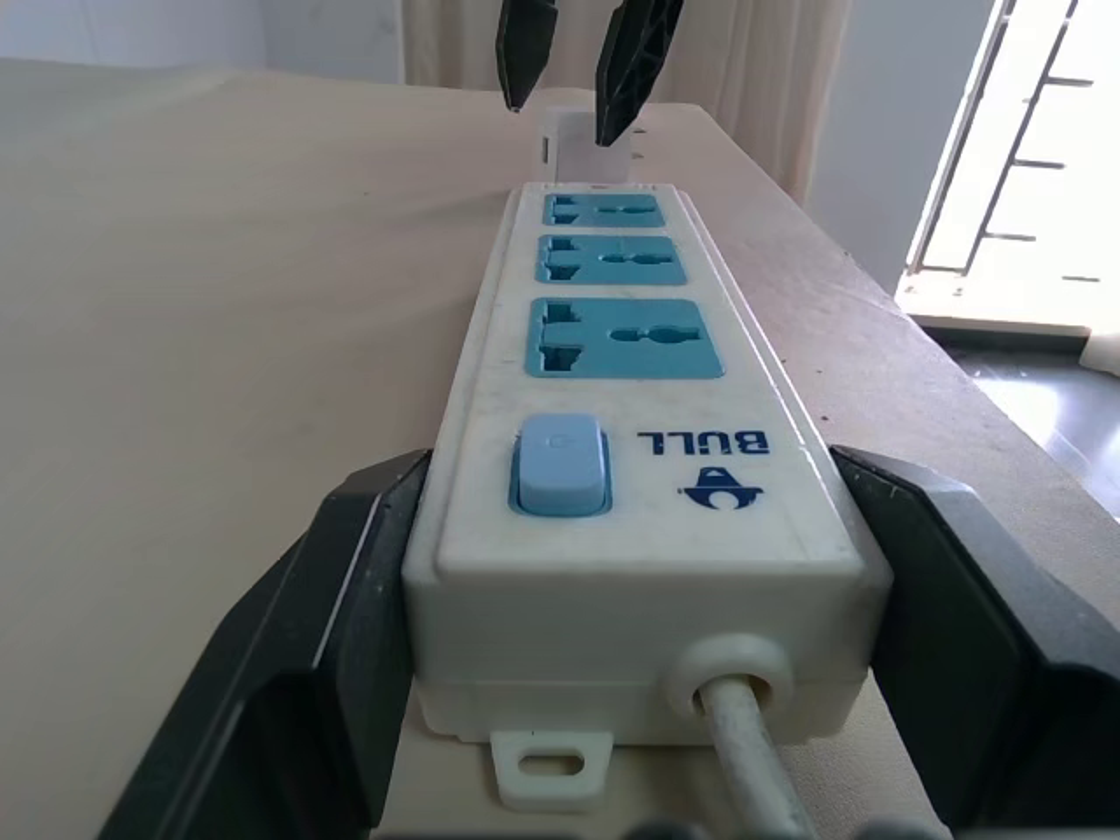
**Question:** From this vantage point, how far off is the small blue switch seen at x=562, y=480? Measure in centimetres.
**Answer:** About 8.6 cm.

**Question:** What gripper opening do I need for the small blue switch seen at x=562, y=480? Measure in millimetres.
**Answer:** About 12 mm.

